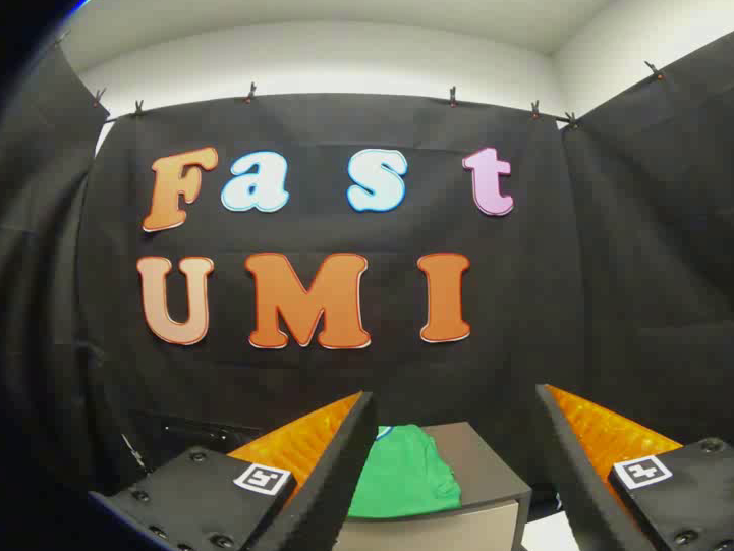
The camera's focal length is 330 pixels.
<question>So how far away from us is the surface at (540, 38) in this picture in millimeters?</question>
<answer>1548 millimetres.</answer>
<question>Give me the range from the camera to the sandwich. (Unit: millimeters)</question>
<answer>This image doesn't seem to have a sandwich in it.</answer>
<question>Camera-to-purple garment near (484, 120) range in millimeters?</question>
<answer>I don't see the purple garment anywhere in the frame.</answer>
<question>Ranking the black cloth wall near (661, 287) and the surface at (627, 263) by distance from the camera, which comes out farther?</question>
<answer>That's the surface at (627, 263).</answer>
<question>Along the viewing direction, how far away is the green garment in millimeters?</question>
<answer>Somewhere near 416 millimetres.</answer>
<question>Find the depth of the surface at (509, 371). (Unit: millimeters)</question>
<answer>I'd say 1054 millimetres.</answer>
